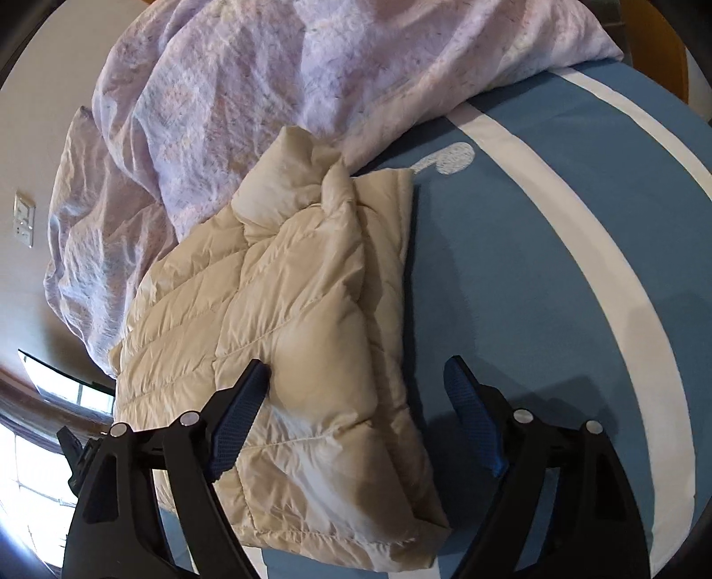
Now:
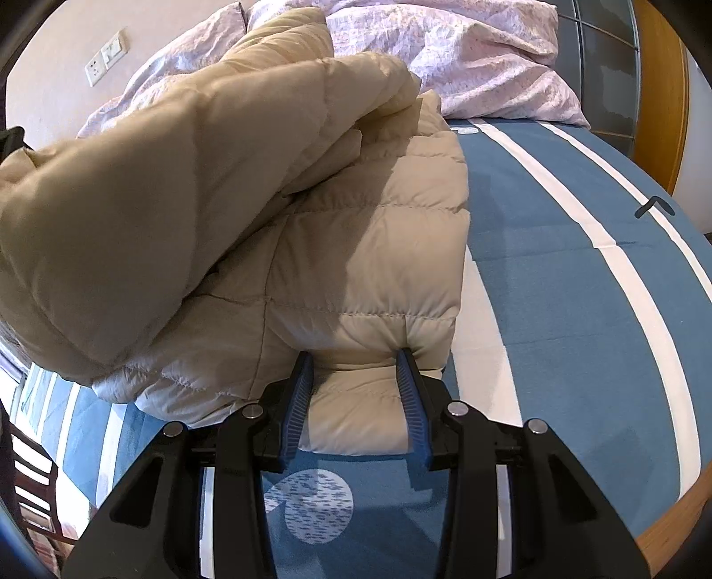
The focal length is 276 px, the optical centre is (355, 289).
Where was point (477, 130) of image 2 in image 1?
[472, 149]
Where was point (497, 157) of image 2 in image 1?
[533, 260]
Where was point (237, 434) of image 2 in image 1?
on the gripper
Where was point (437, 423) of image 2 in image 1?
on the gripper
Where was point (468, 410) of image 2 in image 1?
on the gripper
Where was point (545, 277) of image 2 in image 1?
out of view
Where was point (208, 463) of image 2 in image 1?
on the gripper
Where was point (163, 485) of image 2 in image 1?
on the gripper
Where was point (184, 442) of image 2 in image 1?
on the gripper
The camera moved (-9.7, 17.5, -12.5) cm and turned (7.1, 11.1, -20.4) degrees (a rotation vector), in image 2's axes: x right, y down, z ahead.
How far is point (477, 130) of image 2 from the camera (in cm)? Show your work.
Match in image 1: (472, 149)
Lens distortion: too large to triangulate
Depth: about 31.2 cm
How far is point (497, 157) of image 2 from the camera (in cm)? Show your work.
Match in image 1: (533, 260)
Lens distortion: too large to triangulate
Depth: about 25.2 cm
